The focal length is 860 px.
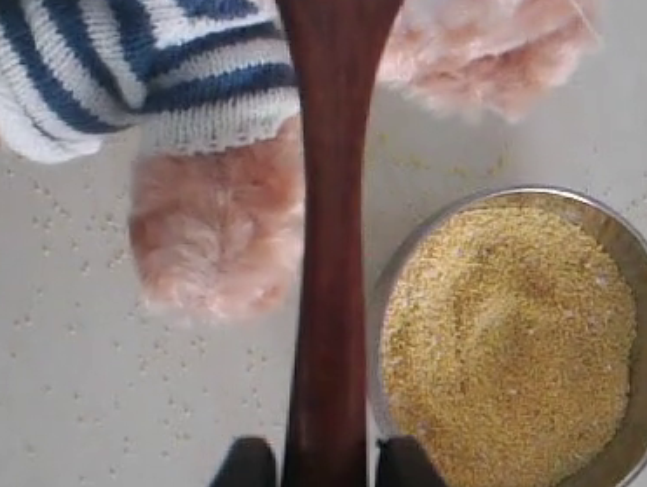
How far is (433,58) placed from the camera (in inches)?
9.97

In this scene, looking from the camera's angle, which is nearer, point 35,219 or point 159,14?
point 159,14

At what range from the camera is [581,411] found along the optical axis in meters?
0.37

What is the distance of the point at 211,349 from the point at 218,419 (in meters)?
0.03

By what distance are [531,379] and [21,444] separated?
8.55 inches

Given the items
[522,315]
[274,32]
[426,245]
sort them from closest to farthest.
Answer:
[274,32] → [426,245] → [522,315]

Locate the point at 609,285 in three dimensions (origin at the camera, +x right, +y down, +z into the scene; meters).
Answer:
(0.126, 0.018, 0.377)

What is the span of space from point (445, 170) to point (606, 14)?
121 millimetres

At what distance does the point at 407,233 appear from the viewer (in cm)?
40.2

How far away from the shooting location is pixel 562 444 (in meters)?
0.37

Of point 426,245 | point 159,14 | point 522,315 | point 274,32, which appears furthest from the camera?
point 522,315

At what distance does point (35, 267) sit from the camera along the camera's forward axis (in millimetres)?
355

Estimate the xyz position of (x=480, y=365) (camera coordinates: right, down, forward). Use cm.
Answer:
(6.8, 5.3, 36.8)

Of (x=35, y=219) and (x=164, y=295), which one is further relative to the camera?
(x=35, y=219)

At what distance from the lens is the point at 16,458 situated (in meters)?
0.35

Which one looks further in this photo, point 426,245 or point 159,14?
point 426,245

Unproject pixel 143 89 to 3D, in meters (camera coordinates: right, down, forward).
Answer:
(-0.048, -0.041, 0.230)

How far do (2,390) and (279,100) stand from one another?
191mm

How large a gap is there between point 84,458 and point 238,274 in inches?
7.05

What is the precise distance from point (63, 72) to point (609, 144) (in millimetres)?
298

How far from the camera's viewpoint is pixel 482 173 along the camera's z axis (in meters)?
0.41

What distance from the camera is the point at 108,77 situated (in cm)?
22.8

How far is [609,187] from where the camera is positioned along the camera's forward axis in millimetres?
433
